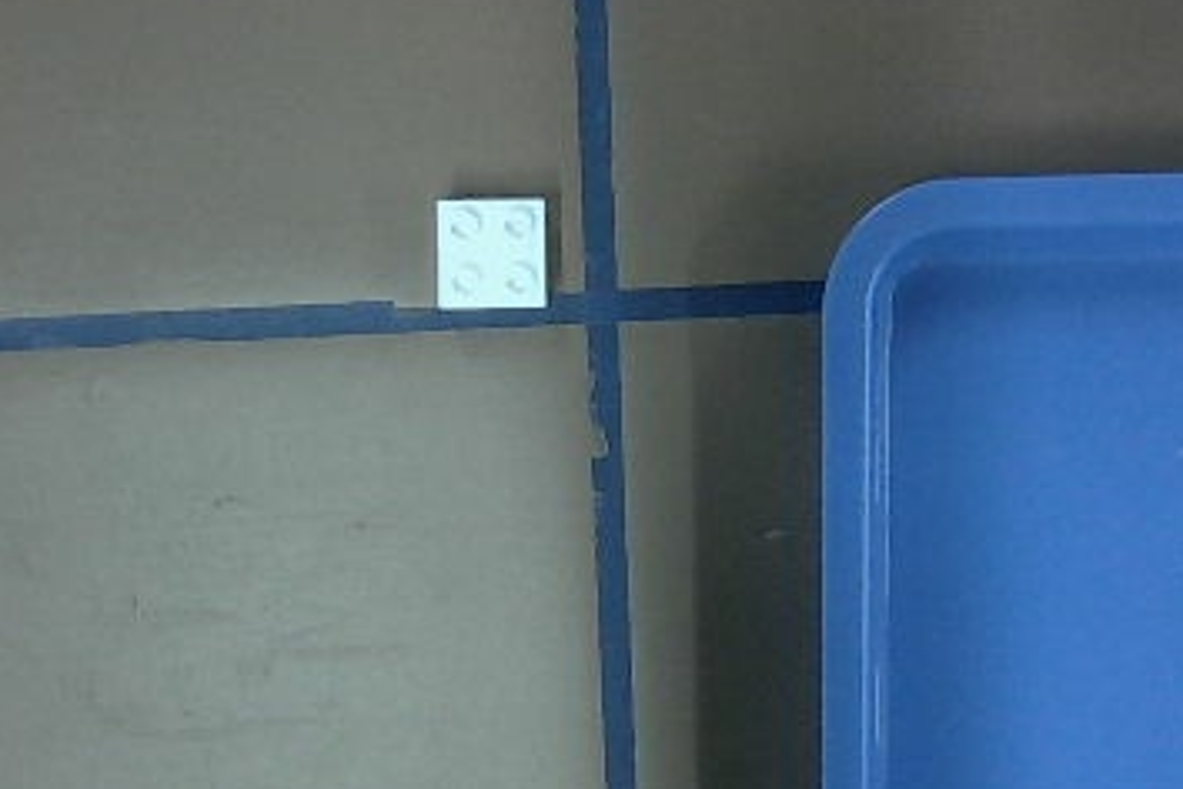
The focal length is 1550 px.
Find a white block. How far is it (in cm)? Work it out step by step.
Position in the image: (486, 235)
Endpoints: (492, 198), (492, 305)
Size in the image = 305 − 198 = 107 px
Real size ≈ 3.2 cm
Depth = focal length × real size ÷ size in the image = 1550 × 3.2 ÷ 107 = 46.4 cm
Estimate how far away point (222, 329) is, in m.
0.477
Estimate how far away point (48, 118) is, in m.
0.467
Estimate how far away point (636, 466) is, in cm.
48.3
